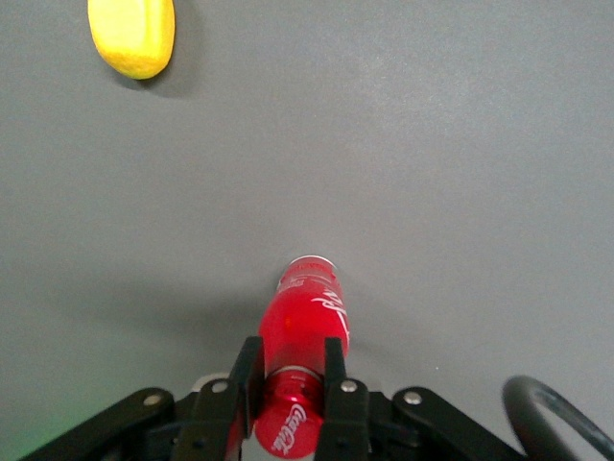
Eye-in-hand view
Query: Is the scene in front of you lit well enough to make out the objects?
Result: Yes, the light is soft but bright enough to see the objects clearly.
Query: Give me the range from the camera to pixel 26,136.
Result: 29.4 cm
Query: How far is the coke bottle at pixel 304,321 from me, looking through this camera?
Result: 18.1 cm
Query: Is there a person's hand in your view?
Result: No, there is no hand in view.
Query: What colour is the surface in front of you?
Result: Grey
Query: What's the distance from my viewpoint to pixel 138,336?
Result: 31.7 cm
